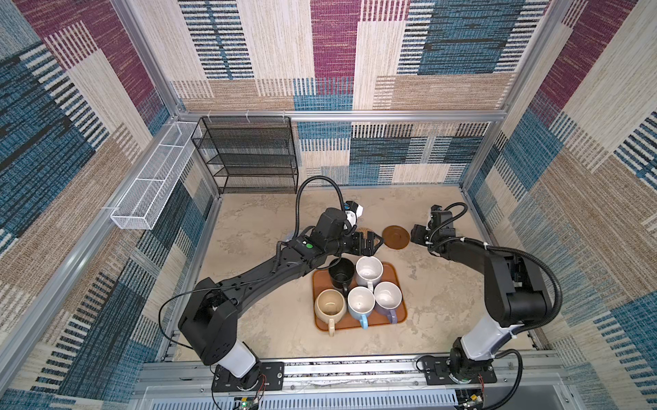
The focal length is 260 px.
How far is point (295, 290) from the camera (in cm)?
91.7
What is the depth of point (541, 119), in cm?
80.9
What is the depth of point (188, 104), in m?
0.933
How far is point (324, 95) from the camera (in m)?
0.922
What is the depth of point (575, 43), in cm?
69.2
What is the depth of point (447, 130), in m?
1.049
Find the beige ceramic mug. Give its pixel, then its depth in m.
(331, 304), 0.866 m
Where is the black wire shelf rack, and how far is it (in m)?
(244, 155), 1.115 m
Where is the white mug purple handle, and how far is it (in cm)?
(388, 295), 86.6 cm
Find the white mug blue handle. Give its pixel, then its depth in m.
(361, 299), 0.833 m
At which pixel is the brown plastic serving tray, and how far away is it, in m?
(347, 297), 0.788 m
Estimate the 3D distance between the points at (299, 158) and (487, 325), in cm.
89.0
